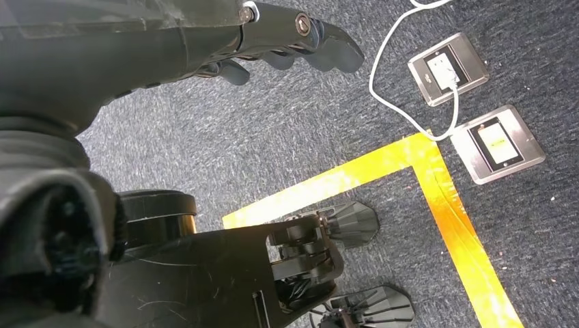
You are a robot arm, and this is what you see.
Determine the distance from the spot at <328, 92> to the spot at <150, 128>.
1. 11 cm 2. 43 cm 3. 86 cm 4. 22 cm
3.
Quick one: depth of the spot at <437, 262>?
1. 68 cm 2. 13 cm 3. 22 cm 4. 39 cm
1.
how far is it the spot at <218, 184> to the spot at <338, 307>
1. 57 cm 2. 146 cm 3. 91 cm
1.
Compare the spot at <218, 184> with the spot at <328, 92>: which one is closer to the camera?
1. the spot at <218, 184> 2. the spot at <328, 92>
2.
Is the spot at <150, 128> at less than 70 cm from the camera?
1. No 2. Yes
1.
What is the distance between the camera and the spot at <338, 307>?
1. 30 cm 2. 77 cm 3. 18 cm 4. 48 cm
2.
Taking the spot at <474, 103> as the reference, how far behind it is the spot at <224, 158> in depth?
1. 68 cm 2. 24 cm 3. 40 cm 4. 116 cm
3.
